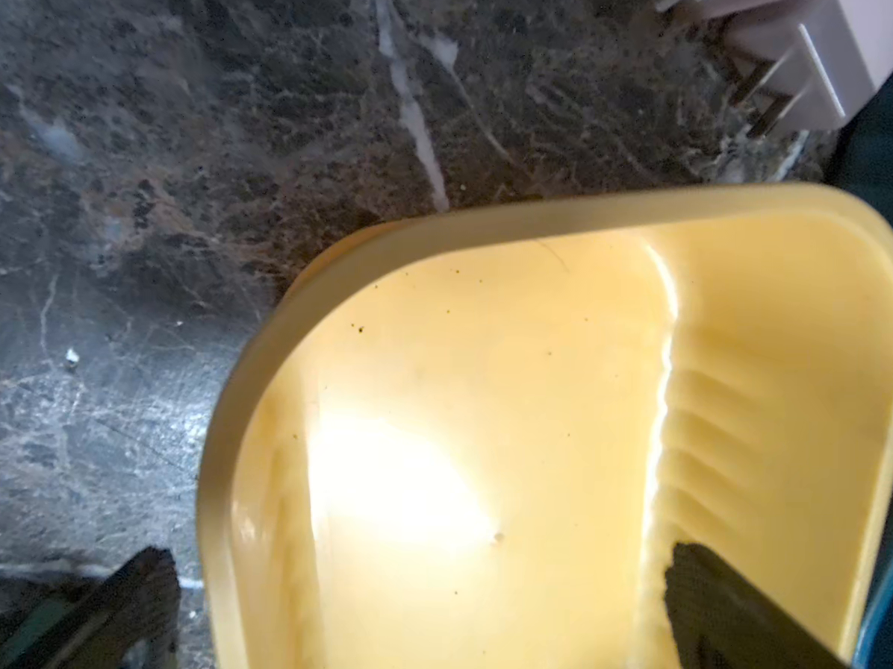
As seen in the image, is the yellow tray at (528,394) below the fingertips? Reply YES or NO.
NO.

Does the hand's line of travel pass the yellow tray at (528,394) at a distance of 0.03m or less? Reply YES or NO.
NO.

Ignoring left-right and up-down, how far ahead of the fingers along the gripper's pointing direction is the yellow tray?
0.073m.

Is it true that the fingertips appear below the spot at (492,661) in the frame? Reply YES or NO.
NO.

